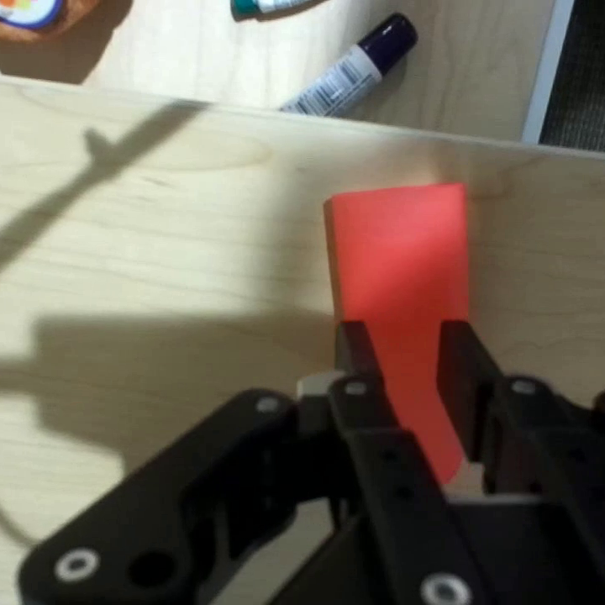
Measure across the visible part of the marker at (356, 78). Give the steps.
True size: about 1.9 cm
Endpoints: (339, 58), (369, 93)
Apparent size = sqrt((369 - 339)^2 + (93 - 58)^2) = 46 px
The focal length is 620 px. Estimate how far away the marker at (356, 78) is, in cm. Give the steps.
Depth = focal length * true size / apparent size = 620 * 1.9 / 46 = 25.6 cm
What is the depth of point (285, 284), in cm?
22.0
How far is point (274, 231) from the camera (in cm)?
21.6
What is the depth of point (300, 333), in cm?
22.4
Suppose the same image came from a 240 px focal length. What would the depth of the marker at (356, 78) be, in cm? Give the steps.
Depth = focal length * true size / apparent size = 240 * 1.9 / 46 = 9.9 cm
